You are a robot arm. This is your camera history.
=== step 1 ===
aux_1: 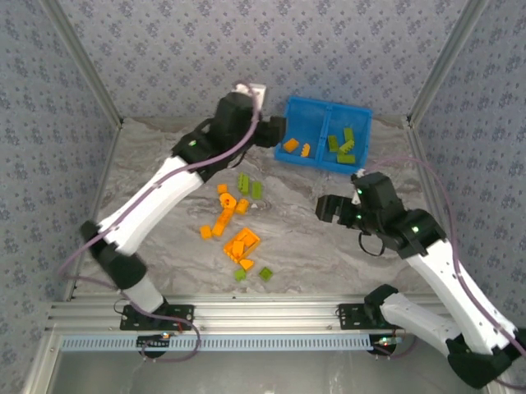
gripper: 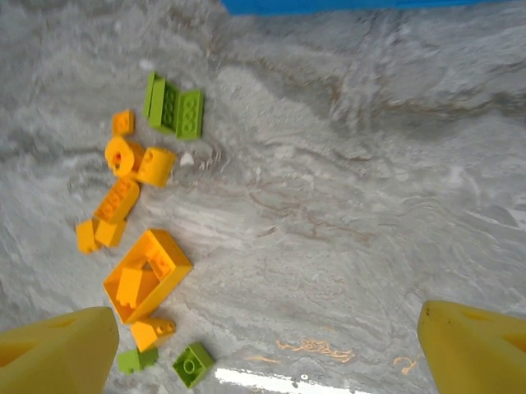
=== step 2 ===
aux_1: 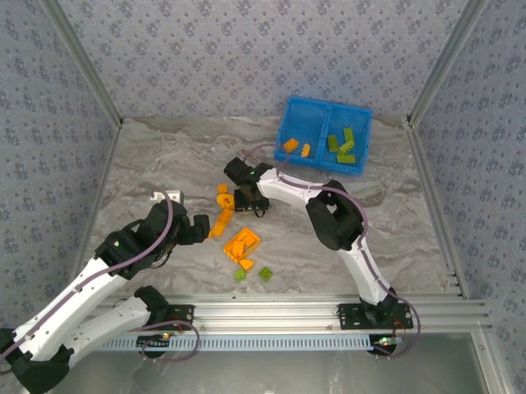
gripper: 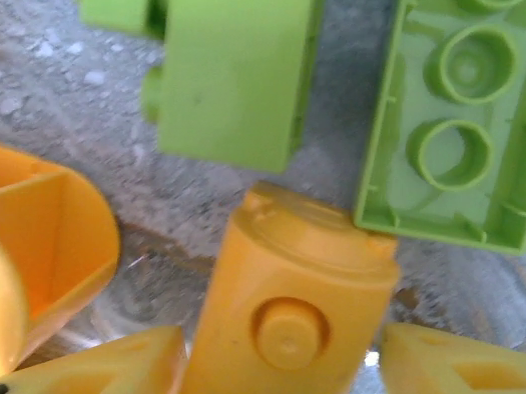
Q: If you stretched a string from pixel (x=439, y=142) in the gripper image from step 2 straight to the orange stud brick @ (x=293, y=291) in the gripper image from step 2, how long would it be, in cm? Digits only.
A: 4.4
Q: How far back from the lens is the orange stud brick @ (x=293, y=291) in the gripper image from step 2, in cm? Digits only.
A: 6.5
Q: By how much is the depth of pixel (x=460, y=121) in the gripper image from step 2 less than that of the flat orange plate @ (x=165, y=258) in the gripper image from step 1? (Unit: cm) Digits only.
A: 28.8
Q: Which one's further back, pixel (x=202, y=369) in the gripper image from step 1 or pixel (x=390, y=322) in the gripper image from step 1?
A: pixel (x=202, y=369) in the gripper image from step 1
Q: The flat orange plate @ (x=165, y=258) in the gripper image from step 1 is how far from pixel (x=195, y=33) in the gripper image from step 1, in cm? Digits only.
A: 31.4
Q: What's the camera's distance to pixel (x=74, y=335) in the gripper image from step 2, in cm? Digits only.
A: 10.6
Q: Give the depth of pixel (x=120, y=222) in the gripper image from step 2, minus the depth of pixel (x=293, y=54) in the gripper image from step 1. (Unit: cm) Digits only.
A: -28.4
